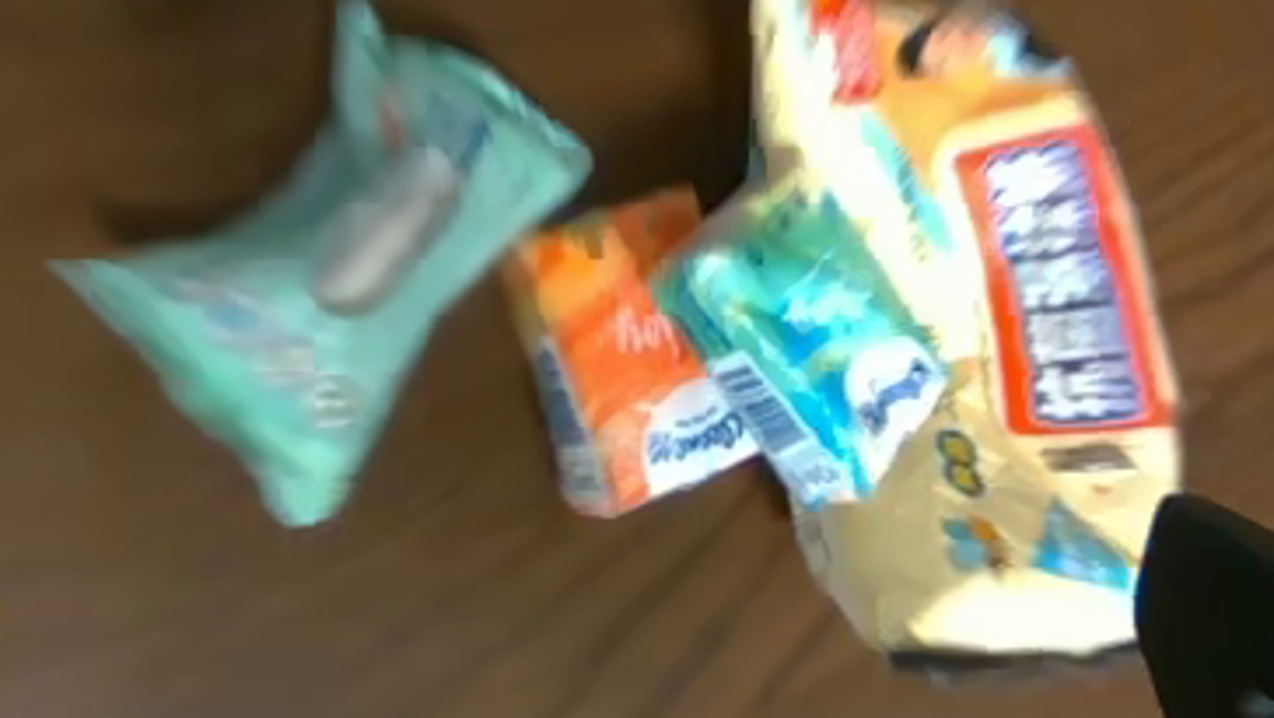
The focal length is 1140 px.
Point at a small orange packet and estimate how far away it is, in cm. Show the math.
Location: (645, 425)
Endpoints: (593, 214), (671, 490)
Apparent size = √((671 - 593)² + (490 - 214)²) = 287 px
Real size ≈ 7.5 cm
Distance from the camera = focal length × real size / apparent size = 1140 × 7.5 / 287 = 29.8 cm
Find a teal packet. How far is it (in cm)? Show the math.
Location: (278, 309)
Endpoints: (178, 404), (514, 92)
Apparent size = √((514 - 178)² + (404 - 92)²) = 459 px
Real size ≈ 11.6 cm
Distance from the camera = focal length × real size / apparent size = 1140 × 11.6 / 459 = 28.8 cm
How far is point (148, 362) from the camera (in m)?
0.286
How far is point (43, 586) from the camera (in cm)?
26.9
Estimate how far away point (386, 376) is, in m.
0.278
